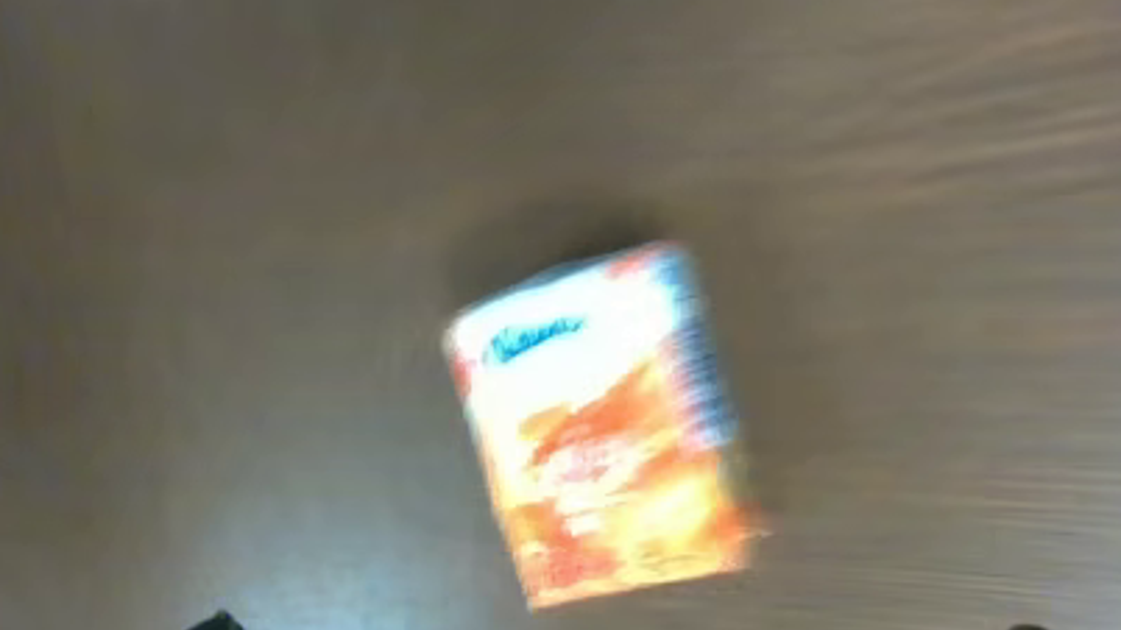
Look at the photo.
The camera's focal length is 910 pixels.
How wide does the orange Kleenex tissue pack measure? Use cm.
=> 6.4 cm
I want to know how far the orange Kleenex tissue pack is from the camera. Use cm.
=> 21.9 cm
